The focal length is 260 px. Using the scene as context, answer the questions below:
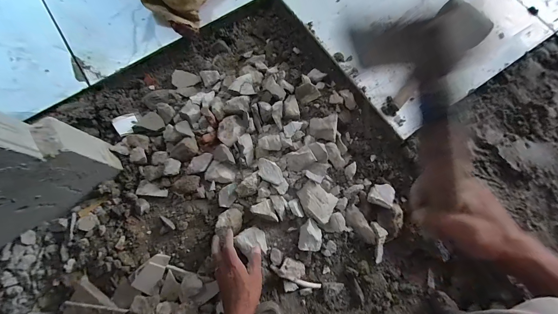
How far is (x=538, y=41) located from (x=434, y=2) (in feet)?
0.857

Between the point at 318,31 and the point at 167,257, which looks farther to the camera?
the point at 318,31

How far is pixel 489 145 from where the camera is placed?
547 millimetres

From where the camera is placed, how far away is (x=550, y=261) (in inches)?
10.06

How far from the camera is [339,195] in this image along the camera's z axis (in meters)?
0.575

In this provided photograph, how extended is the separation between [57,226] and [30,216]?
1.97 inches

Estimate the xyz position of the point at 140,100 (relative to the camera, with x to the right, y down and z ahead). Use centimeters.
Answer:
(-34.4, -14.0, 63.5)

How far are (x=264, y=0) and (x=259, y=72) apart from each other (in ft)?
0.669

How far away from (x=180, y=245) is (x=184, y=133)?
24.4 cm

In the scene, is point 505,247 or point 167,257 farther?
point 167,257

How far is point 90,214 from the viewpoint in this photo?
566 millimetres

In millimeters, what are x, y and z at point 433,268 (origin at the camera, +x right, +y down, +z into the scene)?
(325, 234, 540)

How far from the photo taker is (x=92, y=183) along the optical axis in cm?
55.6

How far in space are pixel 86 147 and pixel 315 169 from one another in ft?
1.512

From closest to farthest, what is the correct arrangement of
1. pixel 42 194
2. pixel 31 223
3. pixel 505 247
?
pixel 505 247, pixel 42 194, pixel 31 223

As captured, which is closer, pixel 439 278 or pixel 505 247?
pixel 505 247

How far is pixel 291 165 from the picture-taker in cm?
57.7

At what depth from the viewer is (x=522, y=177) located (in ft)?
1.744

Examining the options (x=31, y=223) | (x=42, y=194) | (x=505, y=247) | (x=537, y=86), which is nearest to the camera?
(x=505, y=247)

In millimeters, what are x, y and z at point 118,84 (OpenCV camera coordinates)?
(-385, -174, 617)

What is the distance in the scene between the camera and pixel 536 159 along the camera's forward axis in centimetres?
54.9

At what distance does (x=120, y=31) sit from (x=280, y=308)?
2.385ft

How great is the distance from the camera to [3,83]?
0.583m
